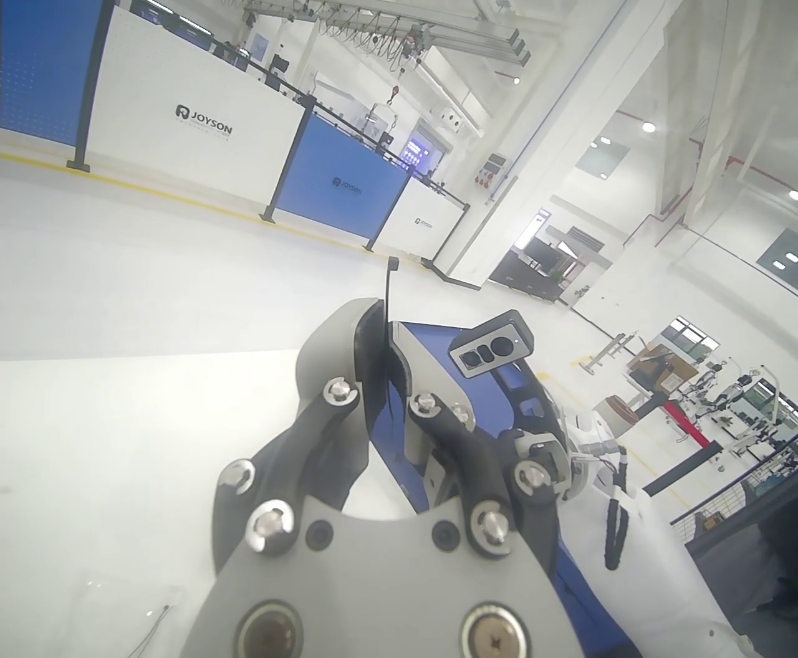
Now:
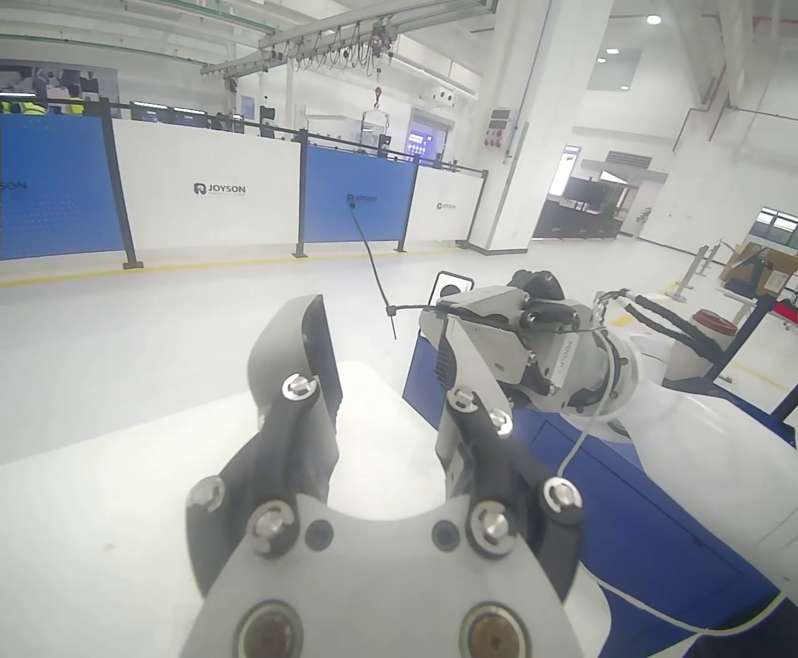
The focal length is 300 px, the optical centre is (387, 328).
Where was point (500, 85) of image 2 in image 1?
[505, 133]
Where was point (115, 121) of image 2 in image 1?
[115, 8]
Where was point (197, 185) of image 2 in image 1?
[180, 107]
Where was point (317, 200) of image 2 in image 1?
[303, 171]
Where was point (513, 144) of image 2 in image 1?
[499, 191]
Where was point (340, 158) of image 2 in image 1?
[338, 138]
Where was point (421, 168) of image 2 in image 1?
[412, 179]
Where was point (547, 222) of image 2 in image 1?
[504, 269]
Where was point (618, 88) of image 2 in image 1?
[599, 174]
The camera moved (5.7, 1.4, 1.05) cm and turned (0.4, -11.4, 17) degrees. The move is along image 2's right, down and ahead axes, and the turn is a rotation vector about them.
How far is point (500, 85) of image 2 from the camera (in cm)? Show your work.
Match in image 1: (505, 133)
Lens distortion: too large to triangulate
Estimated depth ≈ 366.0 cm
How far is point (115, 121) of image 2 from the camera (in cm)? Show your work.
Match in image 1: (115, 8)
Lens distortion: too large to triangulate
Estimated depth ≈ 185.1 cm
